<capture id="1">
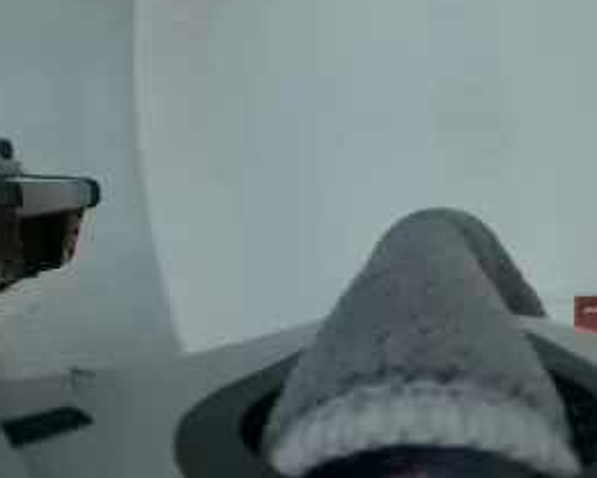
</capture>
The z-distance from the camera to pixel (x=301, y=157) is 1.27 m.
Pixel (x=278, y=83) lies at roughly 1.27 m from the camera.
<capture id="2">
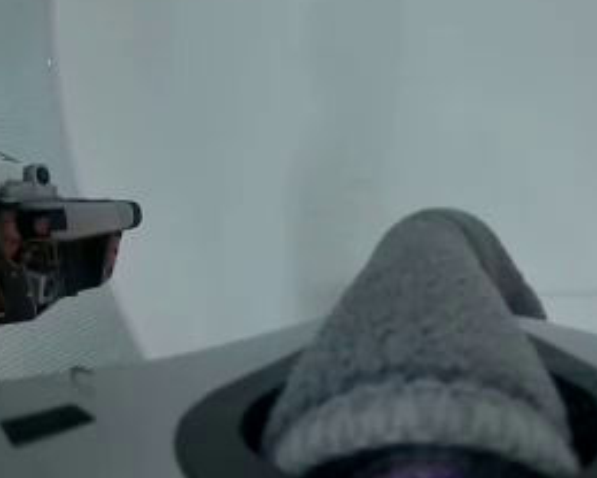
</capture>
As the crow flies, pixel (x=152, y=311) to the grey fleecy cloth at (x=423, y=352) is 1.61 m.
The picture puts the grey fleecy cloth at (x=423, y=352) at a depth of 0.05 m.
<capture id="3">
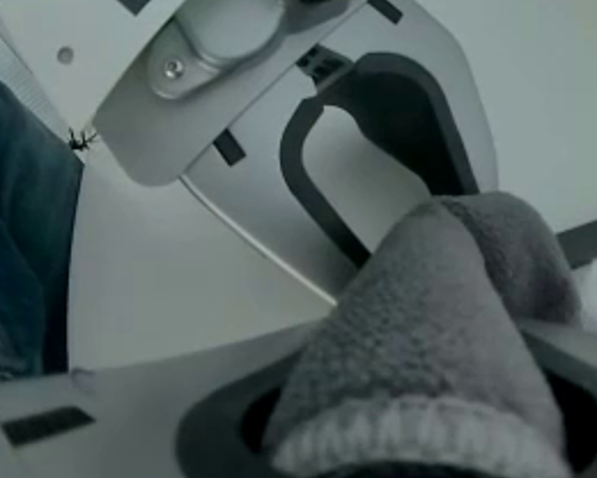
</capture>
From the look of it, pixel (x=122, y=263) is 0.24 m from the camera.
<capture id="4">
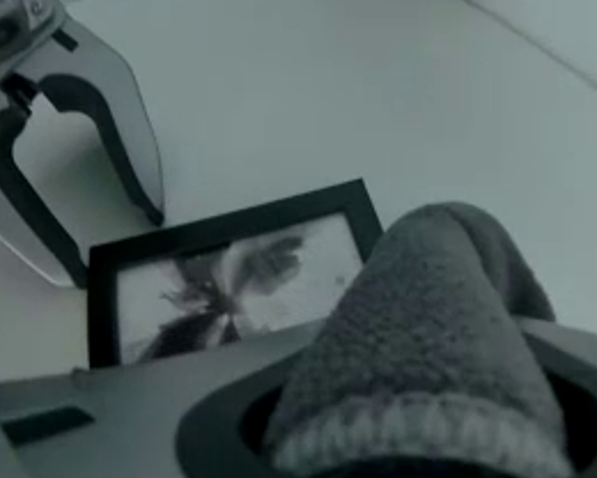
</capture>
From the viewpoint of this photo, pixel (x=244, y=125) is 0.24 m away.
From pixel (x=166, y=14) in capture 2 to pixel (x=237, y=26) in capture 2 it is 0.40 m.
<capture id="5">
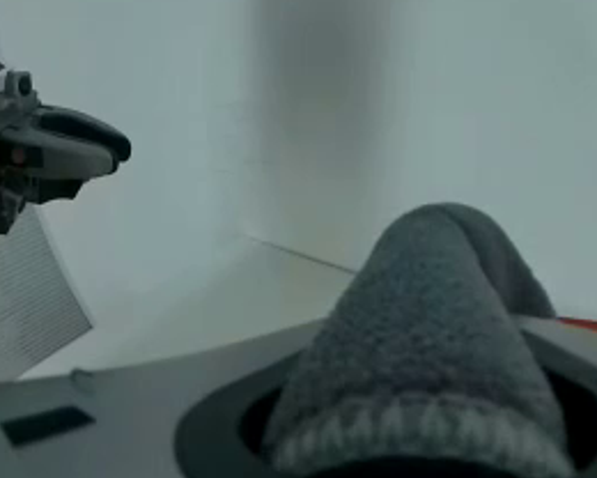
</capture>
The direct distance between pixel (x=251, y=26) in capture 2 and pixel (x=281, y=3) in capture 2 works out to 0.12 m.
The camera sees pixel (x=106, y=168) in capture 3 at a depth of 0.30 m.
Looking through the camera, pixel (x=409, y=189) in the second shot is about 0.74 m away.
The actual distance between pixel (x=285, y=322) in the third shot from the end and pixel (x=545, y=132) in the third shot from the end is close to 0.17 m.
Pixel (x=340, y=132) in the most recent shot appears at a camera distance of 0.50 m.
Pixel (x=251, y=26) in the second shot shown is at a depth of 0.85 m.
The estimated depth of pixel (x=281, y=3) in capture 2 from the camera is 0.76 m.
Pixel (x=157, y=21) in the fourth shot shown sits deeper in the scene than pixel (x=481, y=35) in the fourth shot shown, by 0.07 m.
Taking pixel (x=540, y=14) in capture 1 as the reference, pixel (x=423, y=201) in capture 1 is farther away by 0.41 m.
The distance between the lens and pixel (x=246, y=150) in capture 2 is 1.03 m.
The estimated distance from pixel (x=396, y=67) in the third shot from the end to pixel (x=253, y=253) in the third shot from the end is 0.13 m.
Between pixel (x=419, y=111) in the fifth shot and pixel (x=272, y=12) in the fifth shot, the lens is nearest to pixel (x=419, y=111) in the fifth shot.
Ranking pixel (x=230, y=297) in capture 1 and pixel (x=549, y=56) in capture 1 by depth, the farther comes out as pixel (x=230, y=297) in capture 1.
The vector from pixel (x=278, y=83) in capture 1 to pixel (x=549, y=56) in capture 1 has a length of 0.97 m.
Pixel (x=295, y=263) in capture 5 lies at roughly 0.70 m from the camera.
